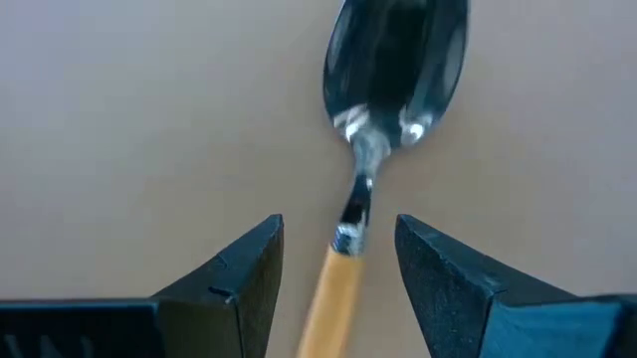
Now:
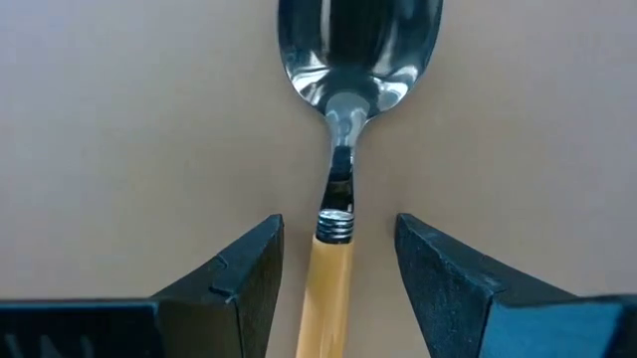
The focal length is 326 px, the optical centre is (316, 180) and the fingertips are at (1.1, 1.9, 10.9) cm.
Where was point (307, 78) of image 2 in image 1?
[340, 118]
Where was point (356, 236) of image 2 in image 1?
[369, 252]
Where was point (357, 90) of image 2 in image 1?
[384, 127]
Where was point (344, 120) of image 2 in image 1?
[368, 152]
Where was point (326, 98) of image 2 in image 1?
[355, 134]
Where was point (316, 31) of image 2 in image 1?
[357, 80]
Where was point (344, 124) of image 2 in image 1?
[368, 155]
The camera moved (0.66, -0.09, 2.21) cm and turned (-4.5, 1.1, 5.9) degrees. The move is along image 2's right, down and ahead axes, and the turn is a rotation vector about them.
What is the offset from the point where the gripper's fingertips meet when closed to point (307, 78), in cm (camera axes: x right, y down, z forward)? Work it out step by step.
Match in image 1: (340, 118)
Lens distortion: small
Without the rotation = (340, 118) rotated by (4.5, -1.1, -5.9) degrees = (326, 89)
Disparity in x = 326 − 307 = 19 px
Pixels from centre = 326 − 316 = 10 px
Depth = (focal length × move right − pixels from centre × move ahead) ÷ disparity = (326 × 0.66 − 10 × 2.21) ÷ 19 = (215.16 − 22.1) ÷ 19 = 193.06 ÷ 19 = 10.2 cm
Right of the camera = (x − centre x) × depth ÷ focal length = (307 − 316) × 10.2 ÷ 326 = -0.3 cm
Down from the camera = (y − centre y) × depth ÷ focal length = (78 − 180) × 10.2 ÷ 326 = -3.2 cm
Offset = (right, down, depth) − fingertips = (-0.3, -3.2, 10.2) − (1.1, 1.9, 10.9) = (-1.4, -5.1, -0.7) cm
If I closed now, would that point be between the fingertips? no
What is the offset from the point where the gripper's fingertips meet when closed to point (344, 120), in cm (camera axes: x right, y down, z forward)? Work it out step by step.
Match in image 1: (368, 152)
Lens distortion: small
Without the rotation = (368, 152) rotated by (4.5, -1.1, -5.9) degrees = (358, 121)
Disparity in x = 358 − 344 = 14 px
Pixels from centre = 358 − 316 = 42 px
Depth = (focal length × move right − pixels from centre × move ahead) ÷ disparity = (326 × 0.66 − 42 × 2.21) ÷ 14 = (215.16 − 92.82) ÷ 14 = 122.34 ÷ 14 = 8.7 cm
Right of the camera = (x − centre x) × depth ÷ focal length = (344 − 316) × 8.7 ÷ 326 = 0.7 cm
Down from the camera = (y − centre y) × depth ÷ focal length = (120 − 180) × 8.7 ÷ 326 = -1.6 cm
Offset = (right, down, depth) − fingertips = (0.7, -1.6, 8.7) − (1.1, 1.9, 10.9) = (-0.4, -3.5, -2.2) cm
If I closed now, would that point be between the fingertips? no
